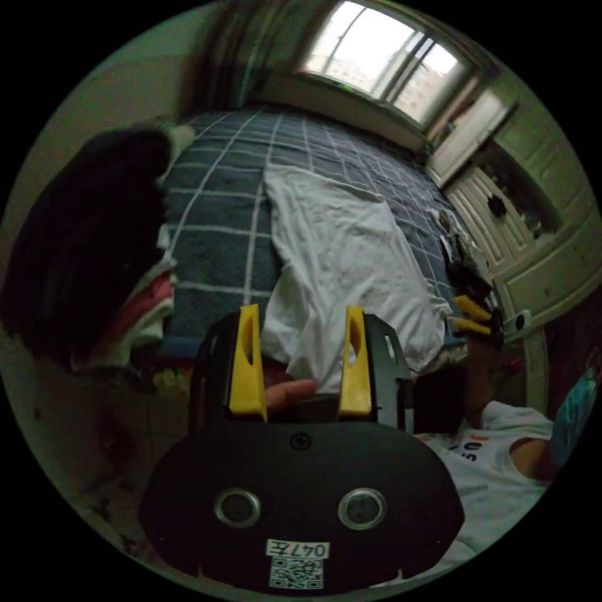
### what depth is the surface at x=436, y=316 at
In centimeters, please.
61.3 cm.

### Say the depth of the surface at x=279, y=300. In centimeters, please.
41.0 cm.

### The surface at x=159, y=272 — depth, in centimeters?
28.9 cm.

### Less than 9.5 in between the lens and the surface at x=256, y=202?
Nope.

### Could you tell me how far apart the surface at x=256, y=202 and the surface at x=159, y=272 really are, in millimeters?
373 mm.

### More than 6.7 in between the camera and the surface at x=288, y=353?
Yep.

